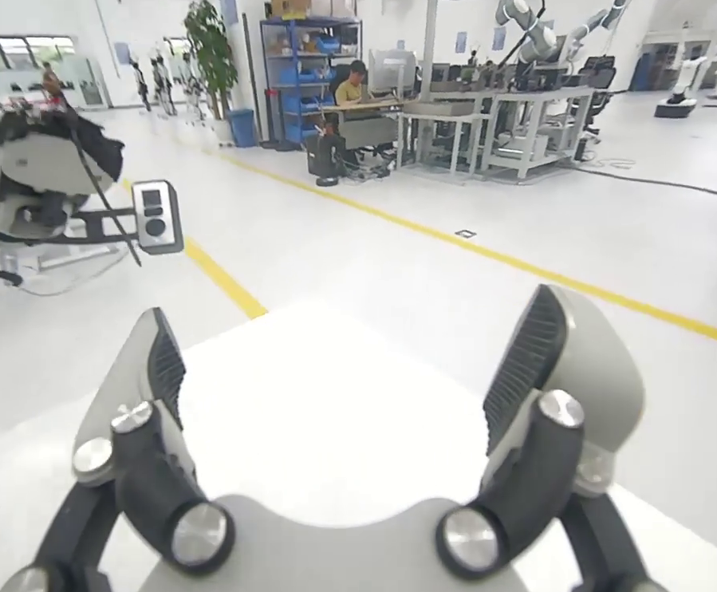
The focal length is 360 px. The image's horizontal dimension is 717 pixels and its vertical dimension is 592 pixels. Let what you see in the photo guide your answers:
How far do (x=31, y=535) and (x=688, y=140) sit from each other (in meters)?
6.294

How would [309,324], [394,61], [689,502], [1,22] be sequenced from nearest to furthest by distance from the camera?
[309,324]
[689,502]
[394,61]
[1,22]

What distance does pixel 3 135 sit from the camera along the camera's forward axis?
184mm

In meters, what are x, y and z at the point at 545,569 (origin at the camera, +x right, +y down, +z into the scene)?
(0.169, 0.249, 0.345)

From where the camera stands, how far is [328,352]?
59.7 centimetres

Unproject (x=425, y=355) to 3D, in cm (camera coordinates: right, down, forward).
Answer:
(29.1, 26.0, 160.7)

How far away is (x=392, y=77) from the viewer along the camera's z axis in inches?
157.15

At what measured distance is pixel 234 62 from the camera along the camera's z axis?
4.909m

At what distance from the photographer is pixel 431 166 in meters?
4.310

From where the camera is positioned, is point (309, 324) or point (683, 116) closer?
point (309, 324)

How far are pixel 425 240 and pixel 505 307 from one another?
0.882 metres

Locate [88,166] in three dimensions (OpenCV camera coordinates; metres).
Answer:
(-0.176, -0.085, 0.219)

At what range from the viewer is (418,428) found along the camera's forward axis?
1.558ft

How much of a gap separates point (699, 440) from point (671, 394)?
208 mm

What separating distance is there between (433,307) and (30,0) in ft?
23.827

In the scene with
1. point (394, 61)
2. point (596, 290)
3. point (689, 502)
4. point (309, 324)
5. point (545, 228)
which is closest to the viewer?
point (309, 324)

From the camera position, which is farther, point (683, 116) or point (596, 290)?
point (683, 116)

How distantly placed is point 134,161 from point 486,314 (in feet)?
15.946

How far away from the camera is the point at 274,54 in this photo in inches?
182.16

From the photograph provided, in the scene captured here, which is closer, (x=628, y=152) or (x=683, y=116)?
(x=628, y=152)

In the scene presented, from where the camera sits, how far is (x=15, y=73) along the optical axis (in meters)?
4.842

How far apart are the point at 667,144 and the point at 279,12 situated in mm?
5020

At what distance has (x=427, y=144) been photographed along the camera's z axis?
4.296 metres
